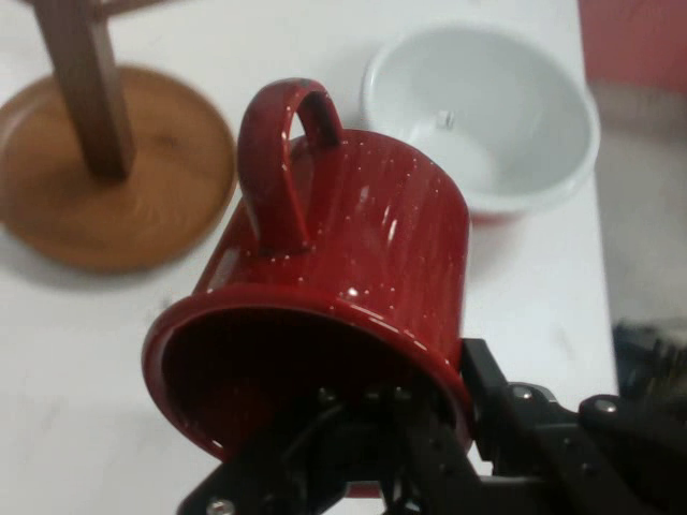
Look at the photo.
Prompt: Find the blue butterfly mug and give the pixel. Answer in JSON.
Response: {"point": null}

